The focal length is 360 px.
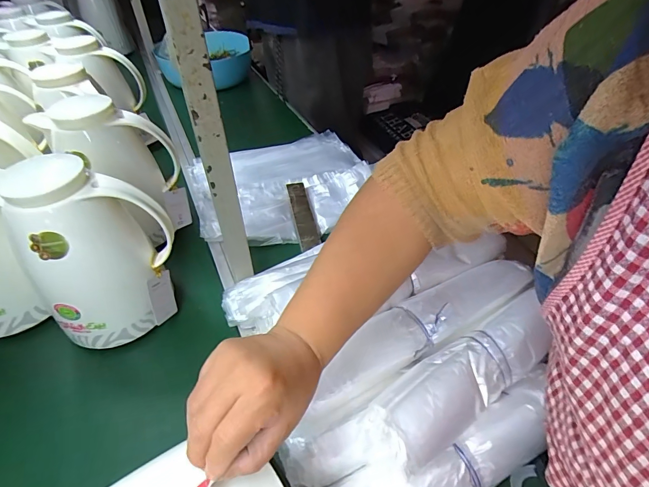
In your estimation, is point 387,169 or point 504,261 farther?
point 504,261

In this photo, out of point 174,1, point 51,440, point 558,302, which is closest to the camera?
point 558,302

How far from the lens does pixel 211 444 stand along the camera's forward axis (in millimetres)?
233

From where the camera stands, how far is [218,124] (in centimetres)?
40.2

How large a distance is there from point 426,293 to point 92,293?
44.3cm

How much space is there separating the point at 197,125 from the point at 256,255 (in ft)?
1.030

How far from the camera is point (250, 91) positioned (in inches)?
50.61

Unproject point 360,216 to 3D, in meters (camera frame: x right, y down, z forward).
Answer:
(0.032, -0.024, 0.327)

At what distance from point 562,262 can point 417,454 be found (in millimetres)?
217

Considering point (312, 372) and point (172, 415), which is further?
point (172, 415)

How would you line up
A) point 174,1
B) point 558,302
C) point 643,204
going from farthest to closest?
point 174,1, point 558,302, point 643,204

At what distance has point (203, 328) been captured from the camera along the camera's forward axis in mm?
577

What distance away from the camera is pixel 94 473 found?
1.431ft

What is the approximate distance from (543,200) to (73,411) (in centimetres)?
59.4

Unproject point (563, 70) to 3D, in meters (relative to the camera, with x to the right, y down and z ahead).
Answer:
(0.145, -0.105, 0.226)

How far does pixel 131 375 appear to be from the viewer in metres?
0.514

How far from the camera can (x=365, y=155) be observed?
1.590 meters

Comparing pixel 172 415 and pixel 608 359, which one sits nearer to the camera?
pixel 608 359

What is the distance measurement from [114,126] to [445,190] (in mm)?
511

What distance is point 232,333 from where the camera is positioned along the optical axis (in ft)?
1.952

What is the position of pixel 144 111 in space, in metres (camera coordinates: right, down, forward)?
(-0.466, -0.341, 0.943)

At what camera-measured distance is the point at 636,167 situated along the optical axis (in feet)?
0.666

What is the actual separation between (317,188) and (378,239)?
0.487 metres
